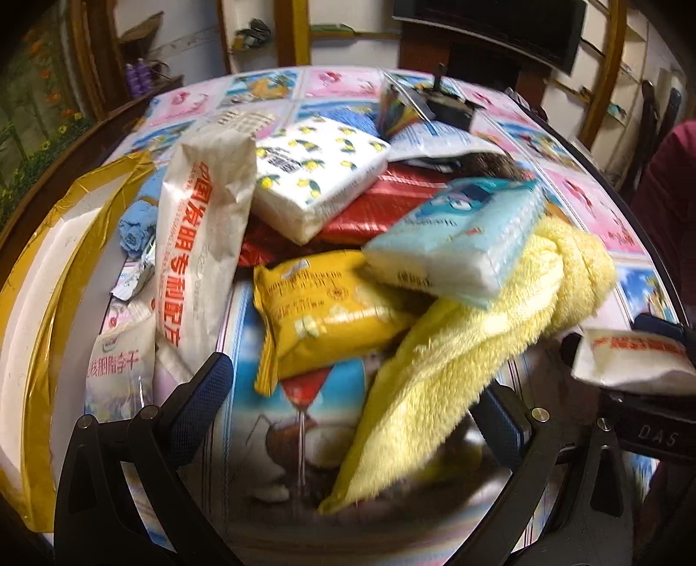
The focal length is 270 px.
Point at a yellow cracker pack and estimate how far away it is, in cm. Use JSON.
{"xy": [331, 314], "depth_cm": 9.3}
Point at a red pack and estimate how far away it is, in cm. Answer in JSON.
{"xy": [383, 205], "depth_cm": 13.9}
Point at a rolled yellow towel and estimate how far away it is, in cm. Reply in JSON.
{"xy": [457, 348], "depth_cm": 7.5}
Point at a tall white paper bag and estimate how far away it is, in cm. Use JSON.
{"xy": [205, 244], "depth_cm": 9.9}
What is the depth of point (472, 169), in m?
0.162
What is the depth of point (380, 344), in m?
0.104
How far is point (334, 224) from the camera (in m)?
0.122
